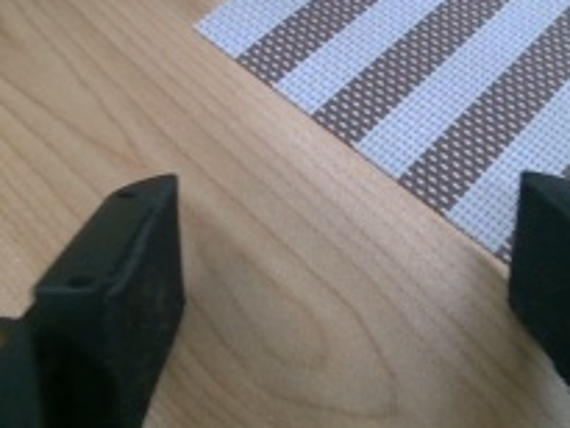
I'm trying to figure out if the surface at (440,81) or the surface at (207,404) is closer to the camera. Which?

surface at (207,404)

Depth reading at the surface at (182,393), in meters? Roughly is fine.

0.10

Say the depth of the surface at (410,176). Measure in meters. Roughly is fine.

0.12

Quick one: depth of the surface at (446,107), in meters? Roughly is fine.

0.12

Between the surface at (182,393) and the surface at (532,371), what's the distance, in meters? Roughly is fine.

0.06

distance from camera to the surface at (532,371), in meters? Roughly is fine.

0.10

